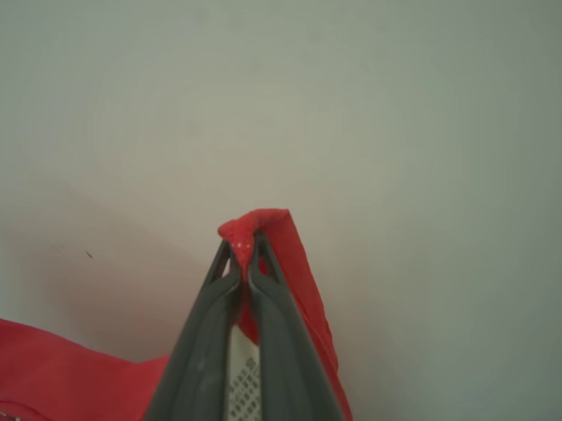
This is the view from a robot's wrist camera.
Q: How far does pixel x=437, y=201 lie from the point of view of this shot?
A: 244 mm
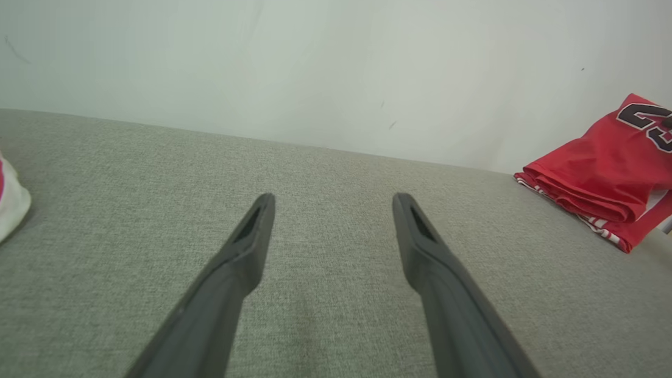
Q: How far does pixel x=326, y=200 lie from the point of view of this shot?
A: 248 mm
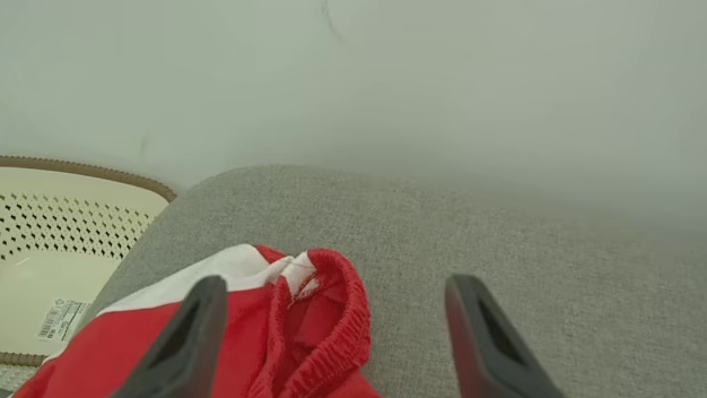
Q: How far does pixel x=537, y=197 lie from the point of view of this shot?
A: 460 mm
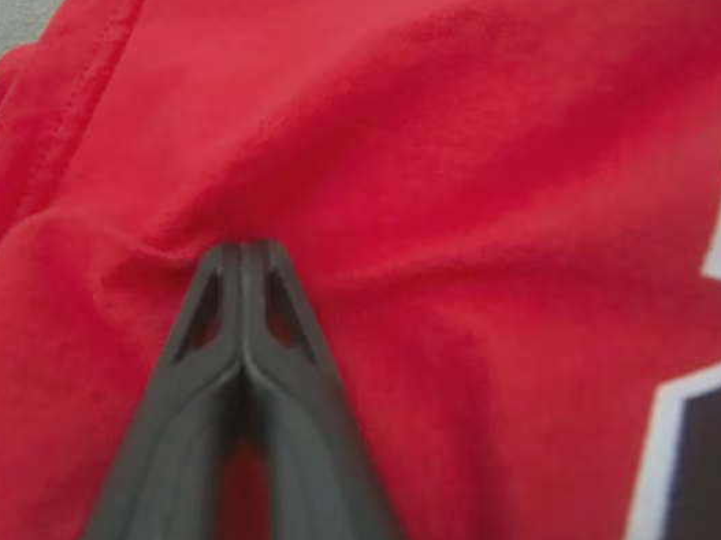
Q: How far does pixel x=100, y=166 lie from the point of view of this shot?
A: 119 mm
